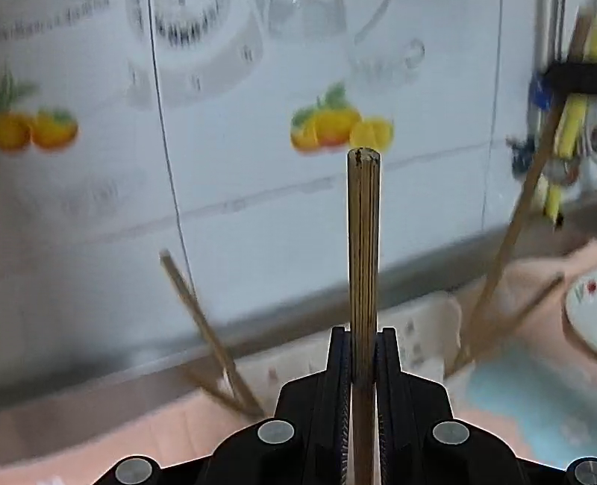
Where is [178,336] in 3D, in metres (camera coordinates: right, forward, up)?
(-0.108, 0.395, -0.083)

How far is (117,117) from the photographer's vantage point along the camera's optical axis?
0.970ft

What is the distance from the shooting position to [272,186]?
1.221ft

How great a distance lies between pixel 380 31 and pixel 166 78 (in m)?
0.177

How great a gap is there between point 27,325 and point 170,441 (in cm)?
15.7

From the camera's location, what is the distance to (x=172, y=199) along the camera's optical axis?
0.341m

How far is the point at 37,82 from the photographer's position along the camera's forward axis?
26.0cm

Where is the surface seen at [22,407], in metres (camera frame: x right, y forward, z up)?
(-0.241, 0.324, -0.140)

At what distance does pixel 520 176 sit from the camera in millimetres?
499

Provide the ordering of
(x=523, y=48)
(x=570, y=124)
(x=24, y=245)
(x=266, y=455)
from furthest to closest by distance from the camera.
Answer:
1. (x=570, y=124)
2. (x=523, y=48)
3. (x=24, y=245)
4. (x=266, y=455)

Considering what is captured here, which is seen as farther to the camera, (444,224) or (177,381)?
(444,224)

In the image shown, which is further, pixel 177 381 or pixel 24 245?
pixel 177 381

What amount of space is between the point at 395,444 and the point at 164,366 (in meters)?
0.327

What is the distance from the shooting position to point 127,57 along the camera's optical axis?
11.02 inches

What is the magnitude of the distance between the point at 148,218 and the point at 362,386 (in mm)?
264

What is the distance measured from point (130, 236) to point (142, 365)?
112 millimetres

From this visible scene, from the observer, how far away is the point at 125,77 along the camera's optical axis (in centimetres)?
28.6

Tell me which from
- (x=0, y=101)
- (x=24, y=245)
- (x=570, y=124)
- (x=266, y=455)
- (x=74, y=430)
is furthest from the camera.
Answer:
(x=570, y=124)

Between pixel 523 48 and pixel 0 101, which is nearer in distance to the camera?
pixel 0 101

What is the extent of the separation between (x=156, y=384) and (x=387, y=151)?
29.1 centimetres

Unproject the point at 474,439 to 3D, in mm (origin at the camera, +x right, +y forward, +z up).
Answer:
(31, 75, -37)

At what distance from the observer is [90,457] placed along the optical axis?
0.358 metres

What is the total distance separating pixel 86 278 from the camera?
337 millimetres
